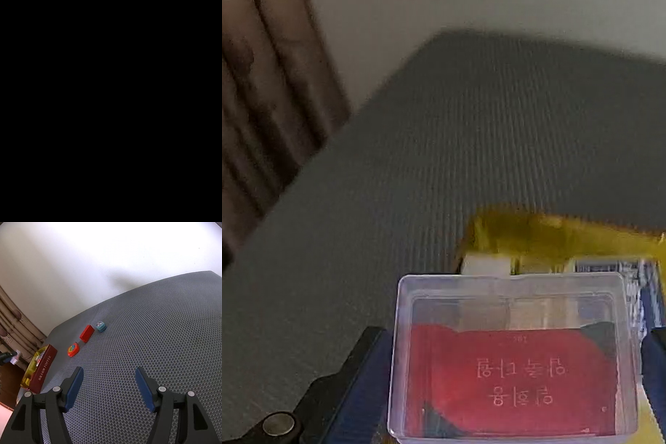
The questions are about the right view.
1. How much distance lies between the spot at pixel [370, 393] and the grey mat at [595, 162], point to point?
331 mm
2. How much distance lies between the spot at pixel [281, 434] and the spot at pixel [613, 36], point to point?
547 mm
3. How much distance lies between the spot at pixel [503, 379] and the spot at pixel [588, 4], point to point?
493 mm
